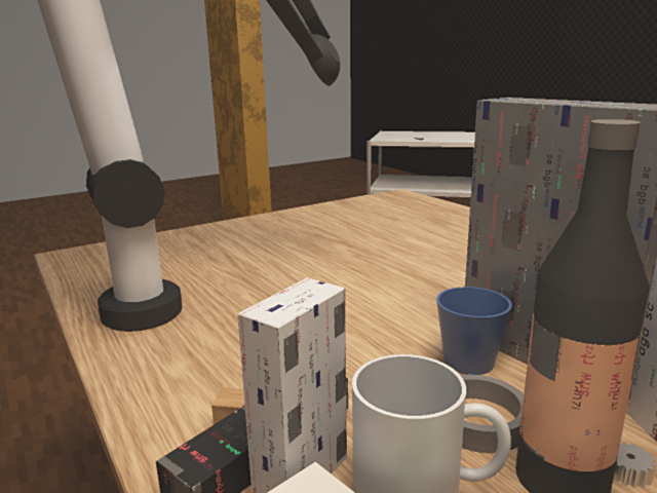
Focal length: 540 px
Between the gear at (634, 466) and the box at (295, 381), what's the distance in cm? Use a full sentence.
The gear at (634, 466) and the box at (295, 381) sit about 29.9 centimetres from each other.
How far is the bottle at (585, 330) from where the picture was taken in cm? Use a full sentence.
The bottle at (585, 330) has a depth from the camera of 38.1 centimetres.
Distance from the point at (335, 468) to the bottle at (585, 330) in cm? Use a full sentence.
Measured in 3D, the distance from the bottle at (585, 330) to the point at (335, 468) is 24.4 centimetres.
Out of the bowl at (326, 62) and the gear at (634, 466), which is closer in? Use a full sentence.
For the bowl at (326, 62) versus the gear at (634, 466), closer to the camera is the gear.
Distance of the box at (295, 381) from camera < 30 centimetres?
No.
Estimate how far from the lens the point at (308, 321) is. Use cm. Use a full sentence.
The photo places the point at (308, 321) at a depth of 40.3 centimetres.
Given the point at (23, 450) and the point at (413, 434), return the one closer to the camera. Use a full sentence.
Of the point at (23, 450) and the point at (413, 434), the camera is closer to the point at (413, 434).
Are the camera and the point at (132, 143) separated by more than 50 centimetres?
Yes.
